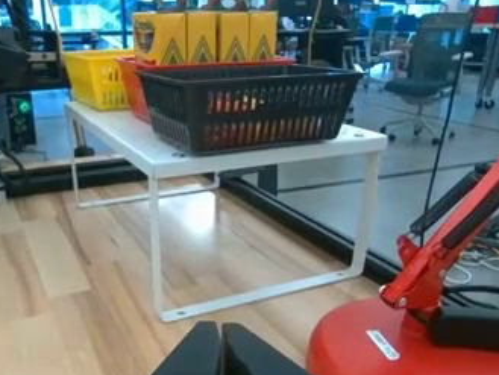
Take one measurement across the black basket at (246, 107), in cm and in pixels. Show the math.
Real size: about 15.8 cm
Edge pixels: (150, 114), (351, 101)
Size in pixels = sqrt((351 - 150)^2 + (114 - 101)^2) = 201 px
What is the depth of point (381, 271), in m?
0.464
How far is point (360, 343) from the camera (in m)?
0.338
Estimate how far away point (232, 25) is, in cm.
44.1
